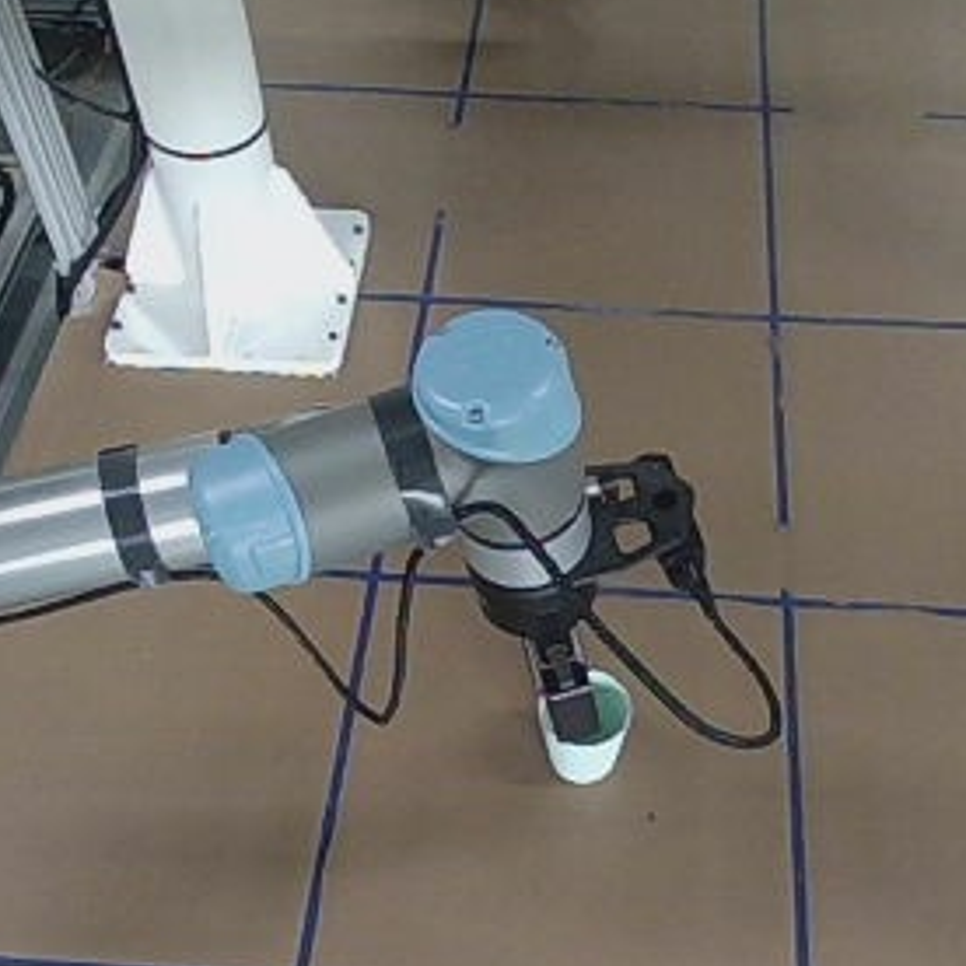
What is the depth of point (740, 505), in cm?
130.5
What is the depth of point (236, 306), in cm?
141.1
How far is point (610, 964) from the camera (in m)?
1.031
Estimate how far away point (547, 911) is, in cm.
105.8
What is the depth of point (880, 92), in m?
1.723
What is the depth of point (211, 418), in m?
1.373
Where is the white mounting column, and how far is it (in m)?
(222, 260), 1.360 m
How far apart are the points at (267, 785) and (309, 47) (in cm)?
114.4
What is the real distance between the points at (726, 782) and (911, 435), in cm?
47.2
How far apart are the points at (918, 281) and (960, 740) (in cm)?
61.7
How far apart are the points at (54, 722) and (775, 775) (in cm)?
64.4
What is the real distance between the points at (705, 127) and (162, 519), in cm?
120.3
